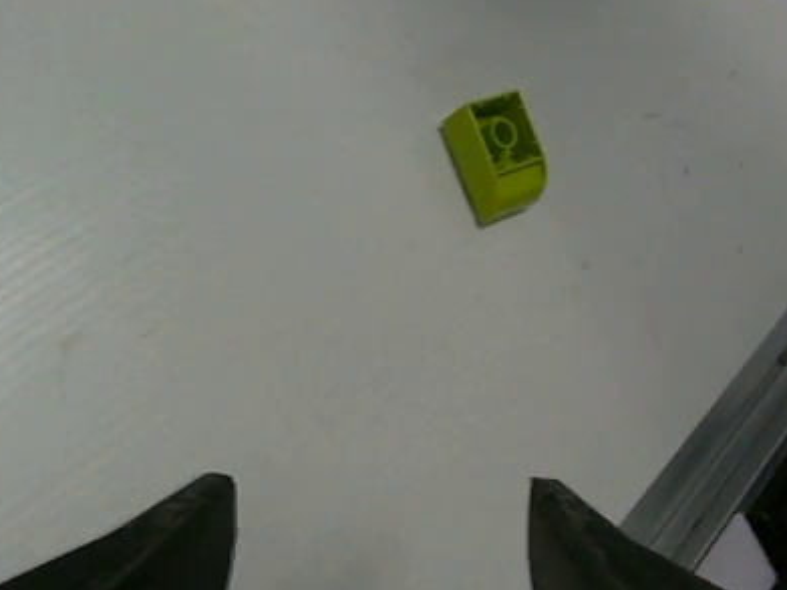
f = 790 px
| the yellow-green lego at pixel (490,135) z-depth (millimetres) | 332 |
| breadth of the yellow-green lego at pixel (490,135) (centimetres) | 3.9 |
